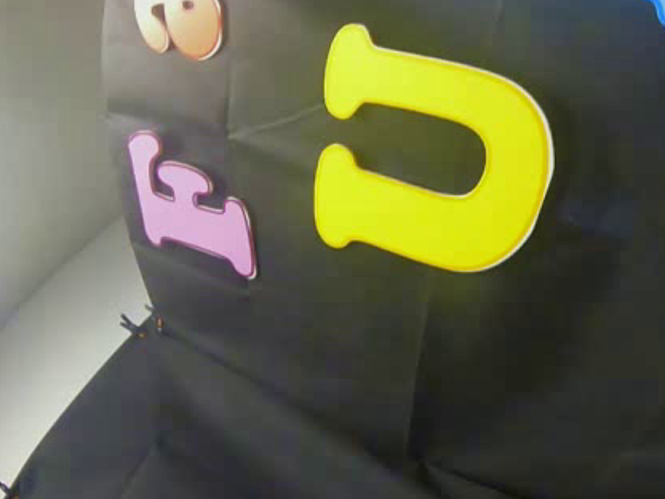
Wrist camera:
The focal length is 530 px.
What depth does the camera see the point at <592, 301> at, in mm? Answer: 497mm
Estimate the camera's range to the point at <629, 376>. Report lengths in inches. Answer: 19.7in
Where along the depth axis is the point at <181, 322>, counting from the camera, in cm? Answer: 101.1cm
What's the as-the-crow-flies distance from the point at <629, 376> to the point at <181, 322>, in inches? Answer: 32.7in
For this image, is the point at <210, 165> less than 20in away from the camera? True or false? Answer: false
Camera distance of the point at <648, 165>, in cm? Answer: 40.5cm
